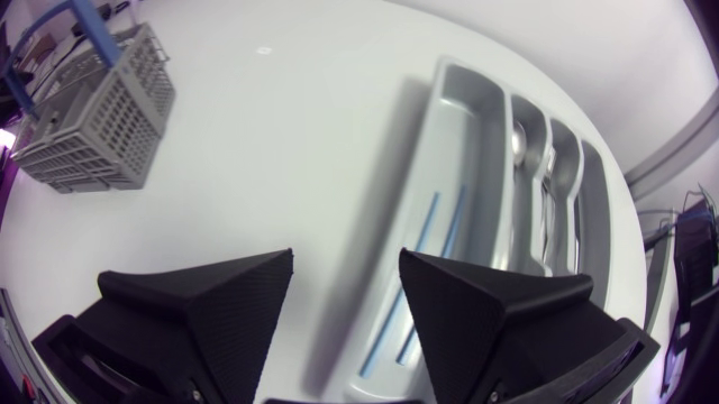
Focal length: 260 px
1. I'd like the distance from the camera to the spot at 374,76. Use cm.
30.0 cm
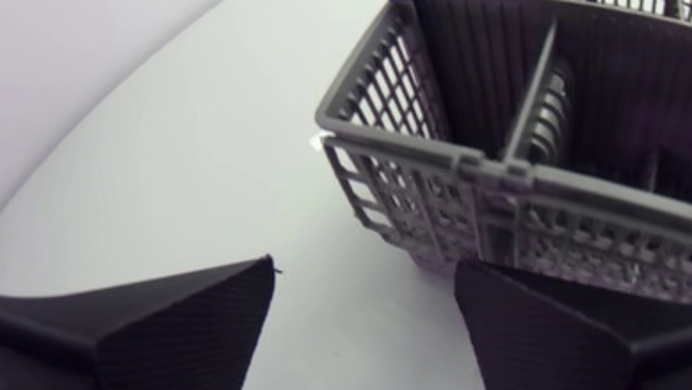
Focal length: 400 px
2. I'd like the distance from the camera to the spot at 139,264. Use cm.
29.2 cm
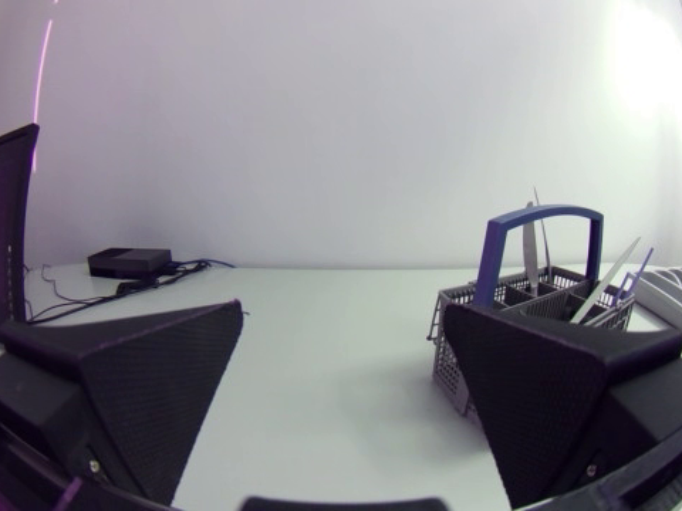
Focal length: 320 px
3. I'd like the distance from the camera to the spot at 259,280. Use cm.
73.8 cm
